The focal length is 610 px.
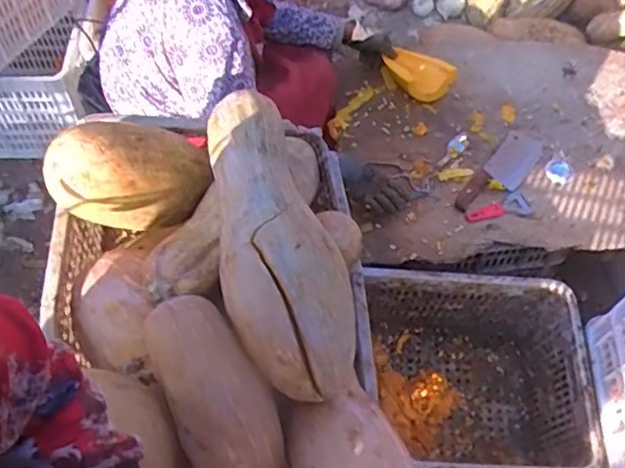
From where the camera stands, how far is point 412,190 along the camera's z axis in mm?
1264

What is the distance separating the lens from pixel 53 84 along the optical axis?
1.38 metres

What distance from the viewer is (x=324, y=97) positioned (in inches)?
55.87

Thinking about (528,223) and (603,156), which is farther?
(603,156)

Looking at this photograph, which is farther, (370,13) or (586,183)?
(370,13)

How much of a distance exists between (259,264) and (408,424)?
748 millimetres

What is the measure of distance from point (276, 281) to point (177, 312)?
0.11 m

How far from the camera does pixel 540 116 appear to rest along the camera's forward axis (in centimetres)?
148.4

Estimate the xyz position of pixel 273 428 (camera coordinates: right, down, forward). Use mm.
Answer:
(-42, 207, 652)

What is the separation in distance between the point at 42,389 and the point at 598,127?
4.731 feet

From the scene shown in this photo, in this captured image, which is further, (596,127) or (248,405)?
(596,127)

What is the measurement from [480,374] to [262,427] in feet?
2.66

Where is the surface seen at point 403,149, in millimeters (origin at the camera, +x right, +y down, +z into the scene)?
(202, -189, 1367)

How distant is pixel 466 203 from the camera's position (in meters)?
1.27

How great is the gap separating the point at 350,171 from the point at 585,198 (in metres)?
0.53

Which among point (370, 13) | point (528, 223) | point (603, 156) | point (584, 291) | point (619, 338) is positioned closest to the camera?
point (619, 338)

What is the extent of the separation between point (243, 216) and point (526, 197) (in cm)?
81.6

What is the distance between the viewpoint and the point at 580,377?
3.662 feet

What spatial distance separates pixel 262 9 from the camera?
4.173ft

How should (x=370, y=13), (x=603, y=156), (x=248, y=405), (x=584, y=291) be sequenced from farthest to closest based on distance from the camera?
1. (x=370, y=13)
2. (x=584, y=291)
3. (x=603, y=156)
4. (x=248, y=405)

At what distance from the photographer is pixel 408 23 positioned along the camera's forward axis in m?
2.22

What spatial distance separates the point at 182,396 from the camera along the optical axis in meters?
0.63

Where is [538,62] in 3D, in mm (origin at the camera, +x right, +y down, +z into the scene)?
(579, -439, 1573)
